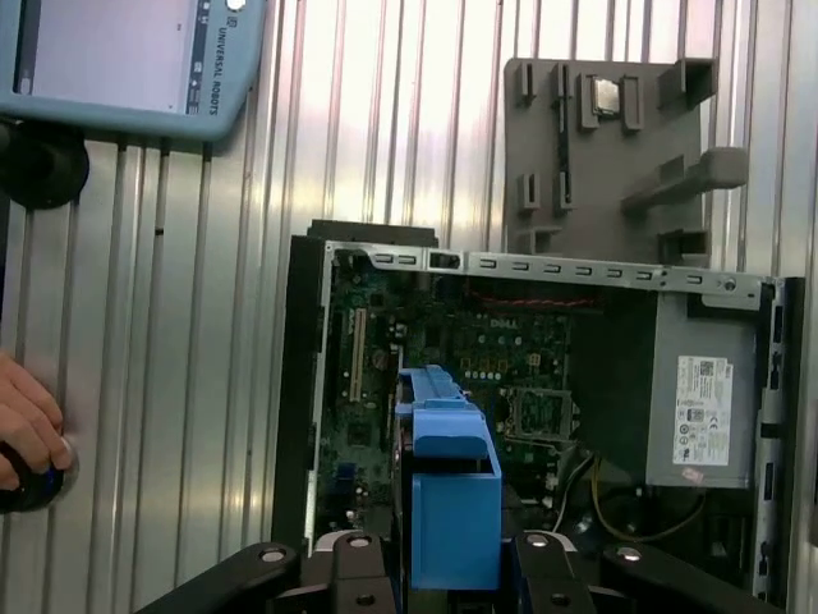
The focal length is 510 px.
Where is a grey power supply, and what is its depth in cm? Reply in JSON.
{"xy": [698, 395], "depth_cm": 36.3}
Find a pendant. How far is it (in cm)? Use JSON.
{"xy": [127, 58], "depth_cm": 45.8}
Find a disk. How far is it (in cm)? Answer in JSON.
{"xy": [447, 499], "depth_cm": 12.0}
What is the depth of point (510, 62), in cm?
51.1
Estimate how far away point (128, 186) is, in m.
0.487
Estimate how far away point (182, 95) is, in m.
0.460
